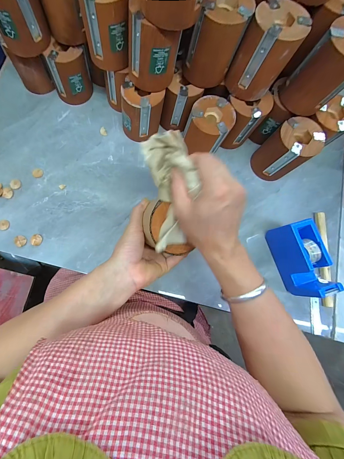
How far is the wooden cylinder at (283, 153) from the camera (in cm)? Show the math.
Edges: (251, 169), (319, 125)
Real span ≈ 15.6 cm
Apparent span = √((319 − 251)² + (169 − 125)²) = 81 px
Focal length ≈ 220 px
Depth = focal length × real span ÷ apparent span = 220 × 15.6 ÷ 81 = 42.4 cm
